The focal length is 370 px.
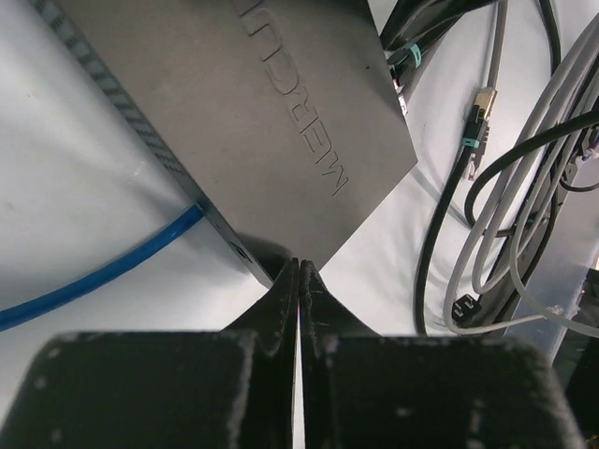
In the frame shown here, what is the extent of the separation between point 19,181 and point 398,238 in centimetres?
21.6

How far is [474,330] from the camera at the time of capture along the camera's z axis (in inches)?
14.73

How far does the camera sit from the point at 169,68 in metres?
0.103

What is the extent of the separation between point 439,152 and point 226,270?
0.180 m

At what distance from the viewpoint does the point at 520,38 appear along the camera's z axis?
0.299 m

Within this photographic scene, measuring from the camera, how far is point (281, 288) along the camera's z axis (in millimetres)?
115

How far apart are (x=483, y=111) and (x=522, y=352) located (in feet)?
0.920

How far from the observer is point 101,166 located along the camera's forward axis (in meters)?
0.126

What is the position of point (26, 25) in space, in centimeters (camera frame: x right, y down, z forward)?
(-7.9, -5.8, 10.4)

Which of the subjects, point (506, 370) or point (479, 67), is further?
point (479, 67)

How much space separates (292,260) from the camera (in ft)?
0.490

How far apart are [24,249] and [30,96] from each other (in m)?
0.048

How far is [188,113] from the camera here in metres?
0.110

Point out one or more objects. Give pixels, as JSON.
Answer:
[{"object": "blue cable", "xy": [94, 275]}]

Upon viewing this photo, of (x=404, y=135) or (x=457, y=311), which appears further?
(x=457, y=311)

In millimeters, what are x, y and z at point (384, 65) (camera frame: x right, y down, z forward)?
(36, -71, 159)

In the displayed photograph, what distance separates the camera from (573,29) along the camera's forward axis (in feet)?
1.188

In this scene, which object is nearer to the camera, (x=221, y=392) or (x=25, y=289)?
(x=221, y=392)
